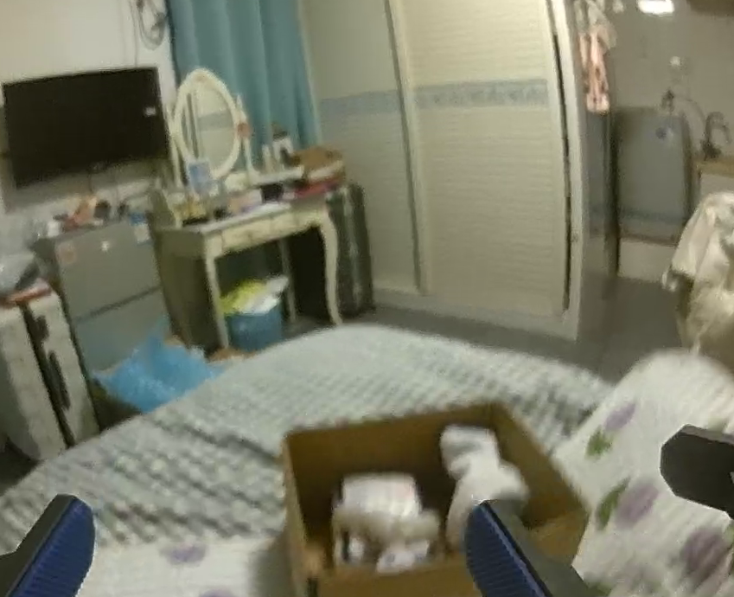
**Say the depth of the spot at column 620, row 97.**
The camera is 3.171 m from the spot at column 620, row 97.

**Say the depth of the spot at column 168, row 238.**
The camera is 2.088 m from the spot at column 168, row 238.

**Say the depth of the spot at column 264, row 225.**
The camera is 2.230 m from the spot at column 264, row 225.

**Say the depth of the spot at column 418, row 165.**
The camera is 2.627 m from the spot at column 418, row 165.

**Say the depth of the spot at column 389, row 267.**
The camera is 2.928 m from the spot at column 389, row 267.

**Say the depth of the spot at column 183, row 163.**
The camera is 2.246 m from the spot at column 183, row 163.

